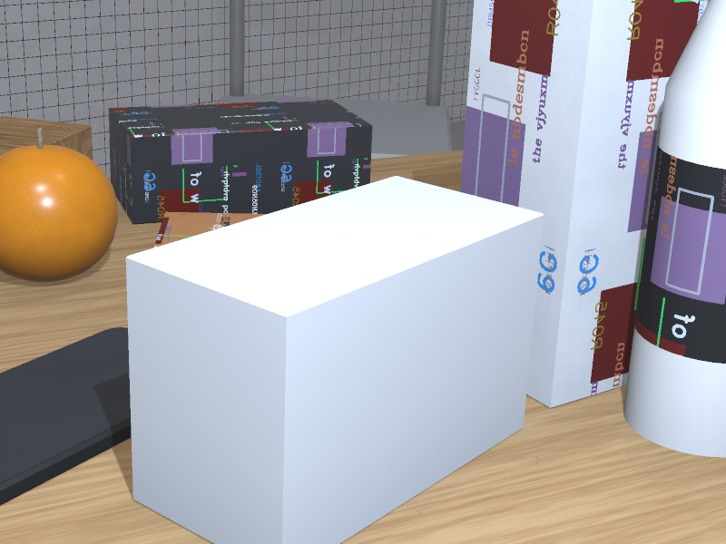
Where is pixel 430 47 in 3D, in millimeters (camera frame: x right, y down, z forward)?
(128, -424, 2232)

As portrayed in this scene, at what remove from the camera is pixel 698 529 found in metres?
0.412

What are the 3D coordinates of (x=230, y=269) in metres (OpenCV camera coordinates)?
(-0.042, -0.001, 0.374)

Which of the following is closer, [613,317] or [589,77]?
[589,77]

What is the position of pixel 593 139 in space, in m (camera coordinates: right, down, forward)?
(0.090, -0.052, 0.459)

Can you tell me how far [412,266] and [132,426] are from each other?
11.1 cm

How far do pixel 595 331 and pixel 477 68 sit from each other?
12.1cm

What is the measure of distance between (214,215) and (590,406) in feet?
0.906

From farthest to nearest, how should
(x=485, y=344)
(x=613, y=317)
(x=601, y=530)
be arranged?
(x=613, y=317) → (x=485, y=344) → (x=601, y=530)

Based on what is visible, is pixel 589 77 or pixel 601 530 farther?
pixel 589 77

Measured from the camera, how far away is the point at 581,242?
1.552ft

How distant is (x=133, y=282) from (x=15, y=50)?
2.797 meters

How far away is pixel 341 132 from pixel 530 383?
27.6 centimetres

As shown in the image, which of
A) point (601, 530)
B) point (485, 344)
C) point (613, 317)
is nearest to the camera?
point (601, 530)

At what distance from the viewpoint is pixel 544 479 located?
1.443ft

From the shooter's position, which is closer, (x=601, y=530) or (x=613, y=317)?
(x=601, y=530)

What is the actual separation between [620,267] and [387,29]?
345.0 cm

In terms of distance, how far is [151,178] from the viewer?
2.280ft

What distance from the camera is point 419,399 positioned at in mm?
409

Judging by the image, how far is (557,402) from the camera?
0.495 meters

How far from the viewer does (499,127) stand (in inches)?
19.34

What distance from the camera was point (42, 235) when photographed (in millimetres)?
571

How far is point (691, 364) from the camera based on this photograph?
45.1 centimetres
